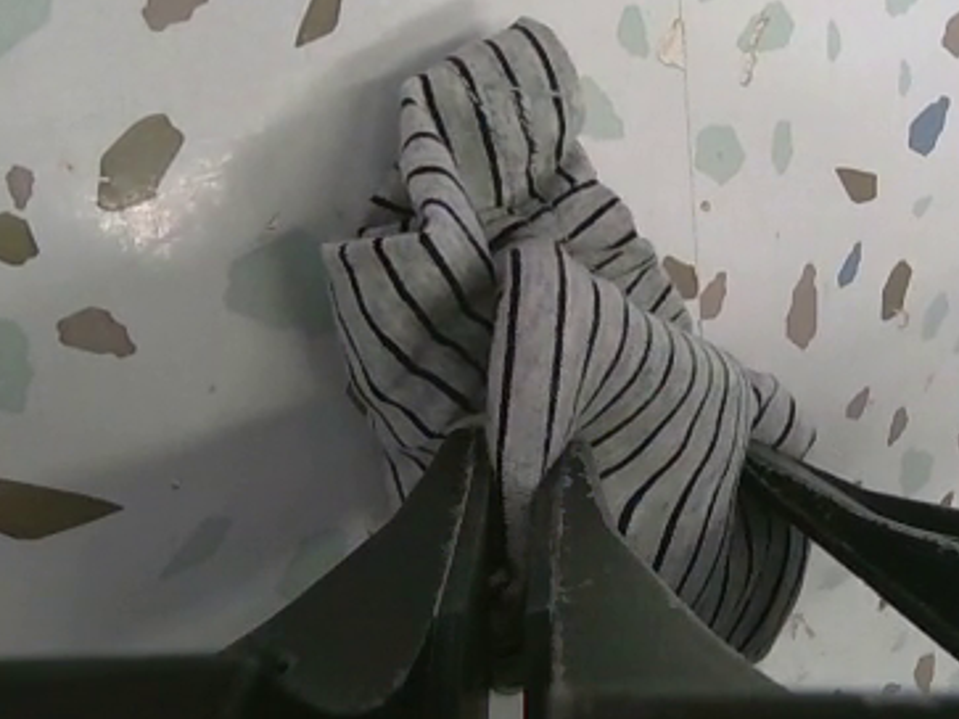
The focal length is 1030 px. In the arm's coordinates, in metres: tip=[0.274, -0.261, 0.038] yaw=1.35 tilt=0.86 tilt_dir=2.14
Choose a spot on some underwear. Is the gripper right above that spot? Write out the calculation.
Underwear: pixel (561, 305)
Going straight down, the gripper lands at: (410, 397)
Error right in the image ≈ 0.003 m
Error up in the image ≈ 0.023 m
Image right, in the arm's axes = (cos(yaw), sin(yaw)) = (cos(1.35), sin(1.35)) = (0.219, 0.976)
Image up, in the arm's axes = (-sin(yaw), cos(yaw)) = (-0.976, 0.219)
Move = error right × image right + error up × image up = 0.003 × (0.219, 0.976) + 0.023 × (-0.976, 0.219) = (-0.022, 0.008) m
Target = tip + move = (0.274, -0.261) + (-0.022, 0.008) = (0.252, -0.253) m
Length of the move = √((-0.022)² + 0.008²) = 0.023 m
Lined up (within 0.02 m)? 0.023 ≥ 0.02, so no
